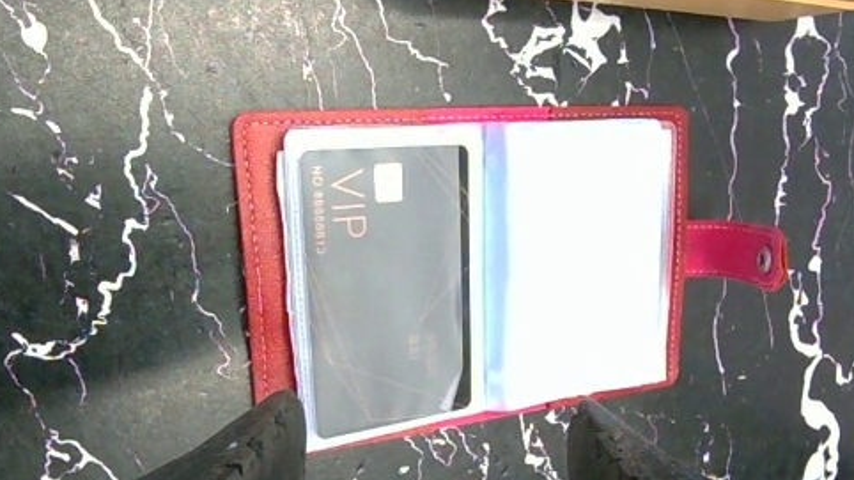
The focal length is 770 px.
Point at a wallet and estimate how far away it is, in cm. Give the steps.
Position in the image: (472, 240)
Endpoints: (245, 284), (786, 243)
Apparent size = sqrt((786 - 245)^2 + (284 - 243)^2) = 543 px
True size: about 17.4 cm
Distance = focal length * true size / apparent size = 770 * 17.4 / 543 = 24.7 cm
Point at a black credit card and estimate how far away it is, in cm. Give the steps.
Position in the image: (383, 193)
Endpoints: (381, 147), (399, 419)
Apparent size = sqrt((399 - 381)^2 + (419 - 147)^2) = 273 px
True size: about 8.4 cm
Distance = focal length * true size / apparent size = 770 * 8.4 / 273 = 23.7 cm
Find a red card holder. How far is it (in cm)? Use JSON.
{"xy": [722, 248], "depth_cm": 27.8}
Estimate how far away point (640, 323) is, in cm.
27.6
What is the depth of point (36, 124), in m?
0.193
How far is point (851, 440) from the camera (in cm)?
35.6
